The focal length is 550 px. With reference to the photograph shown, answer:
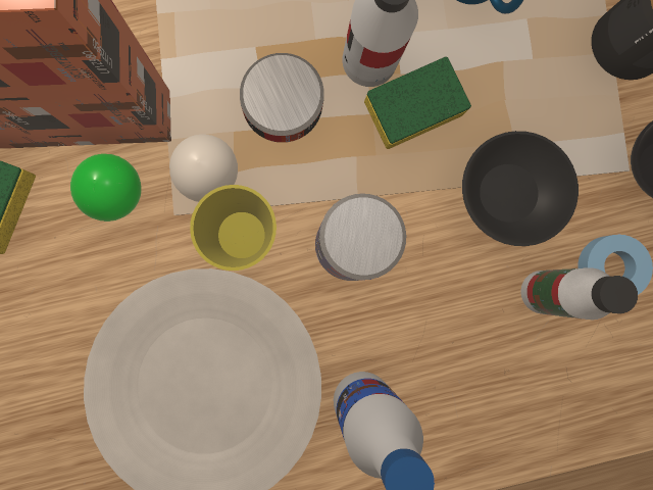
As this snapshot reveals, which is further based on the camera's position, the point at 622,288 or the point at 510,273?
the point at 510,273

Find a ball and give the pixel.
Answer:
(202,165)

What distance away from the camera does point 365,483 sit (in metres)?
0.563

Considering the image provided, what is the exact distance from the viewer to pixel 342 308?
574mm

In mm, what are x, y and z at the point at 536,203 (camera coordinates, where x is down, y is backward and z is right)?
(-43, -587, 216)

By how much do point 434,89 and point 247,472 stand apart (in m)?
0.425

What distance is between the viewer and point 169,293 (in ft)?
1.810

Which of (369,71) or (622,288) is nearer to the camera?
(622,288)

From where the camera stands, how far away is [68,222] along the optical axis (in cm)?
56.4

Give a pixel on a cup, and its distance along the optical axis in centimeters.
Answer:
(233,228), 56.9 centimeters

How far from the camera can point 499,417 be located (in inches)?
22.67

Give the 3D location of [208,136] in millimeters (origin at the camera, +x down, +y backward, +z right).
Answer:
(-105, -526, -113)

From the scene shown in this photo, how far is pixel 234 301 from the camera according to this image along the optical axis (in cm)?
55.7

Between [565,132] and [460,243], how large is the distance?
16.2cm

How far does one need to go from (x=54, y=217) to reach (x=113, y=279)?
0.090 m

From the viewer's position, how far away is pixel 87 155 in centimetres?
57.0

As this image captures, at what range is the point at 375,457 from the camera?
375 mm

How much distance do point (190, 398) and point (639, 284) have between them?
0.466m

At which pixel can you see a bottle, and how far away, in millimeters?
(578,293), 480 millimeters
